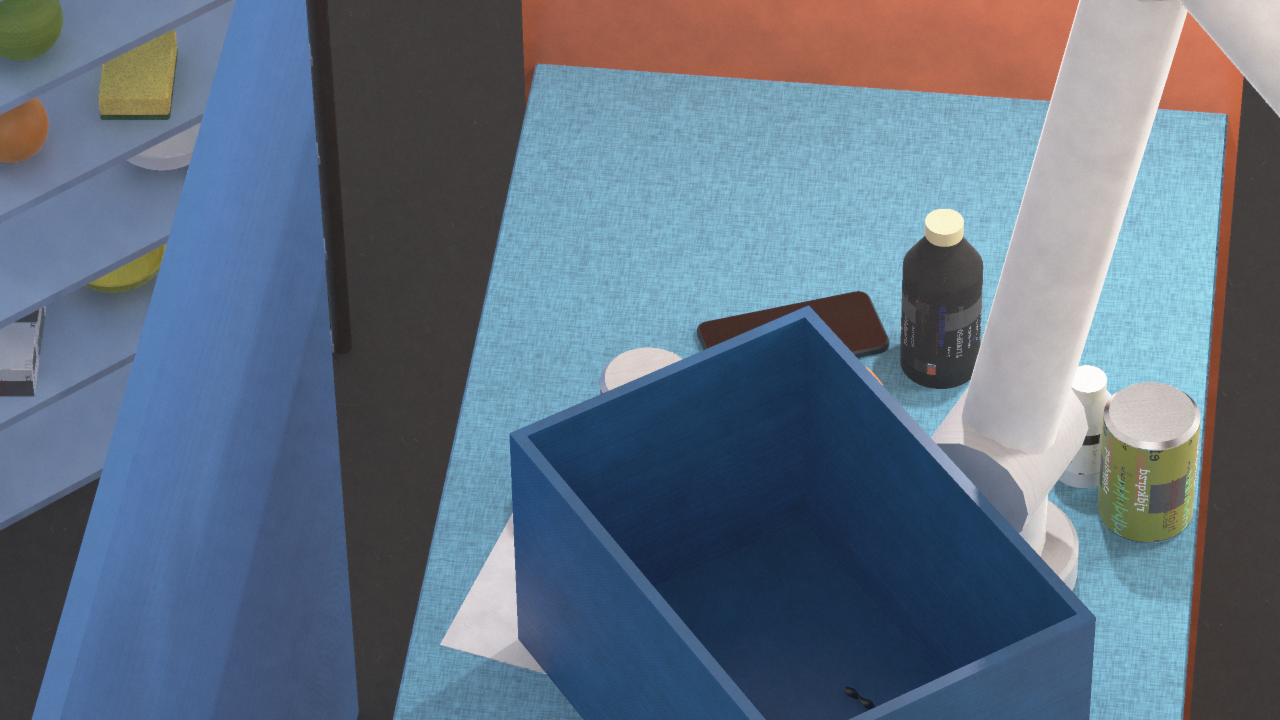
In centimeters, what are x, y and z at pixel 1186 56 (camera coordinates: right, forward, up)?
(45.7, 448.3, 25.4)

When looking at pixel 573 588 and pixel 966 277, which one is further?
pixel 966 277

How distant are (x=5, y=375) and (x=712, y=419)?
56.93 inches

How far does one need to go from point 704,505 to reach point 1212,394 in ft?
2.617

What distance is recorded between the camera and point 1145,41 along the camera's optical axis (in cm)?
366.5

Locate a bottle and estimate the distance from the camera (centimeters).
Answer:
(941,304), 422.0 centimeters

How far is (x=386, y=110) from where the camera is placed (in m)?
5.854

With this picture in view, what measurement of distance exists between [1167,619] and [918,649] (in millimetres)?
195

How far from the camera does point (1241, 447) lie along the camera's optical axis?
17.905 ft

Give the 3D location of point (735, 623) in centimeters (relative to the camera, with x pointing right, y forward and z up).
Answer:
(7.3, 409.5, -20.1)

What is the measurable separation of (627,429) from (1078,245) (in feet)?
1.276

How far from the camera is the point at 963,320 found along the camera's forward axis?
13.904 feet

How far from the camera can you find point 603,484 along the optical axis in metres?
4.018

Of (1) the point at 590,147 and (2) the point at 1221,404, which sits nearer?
(1) the point at 590,147

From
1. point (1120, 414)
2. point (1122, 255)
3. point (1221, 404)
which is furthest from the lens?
point (1221, 404)

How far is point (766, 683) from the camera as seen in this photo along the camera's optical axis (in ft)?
13.287

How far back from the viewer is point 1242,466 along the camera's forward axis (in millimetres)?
5438

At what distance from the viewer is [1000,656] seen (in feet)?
12.369
